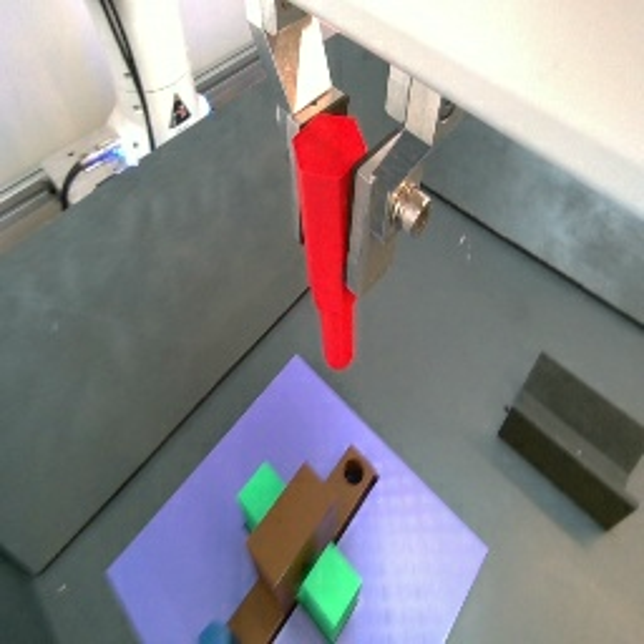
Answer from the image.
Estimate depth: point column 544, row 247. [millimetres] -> It's about 560 millimetres away.
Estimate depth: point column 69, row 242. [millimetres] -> It's about 385 millimetres away.
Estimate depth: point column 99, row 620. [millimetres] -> It's about 358 millimetres away.
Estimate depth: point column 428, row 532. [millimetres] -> It's about 339 millimetres away.
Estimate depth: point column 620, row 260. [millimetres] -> It's about 514 millimetres away.
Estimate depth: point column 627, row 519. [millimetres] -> It's about 394 millimetres away.
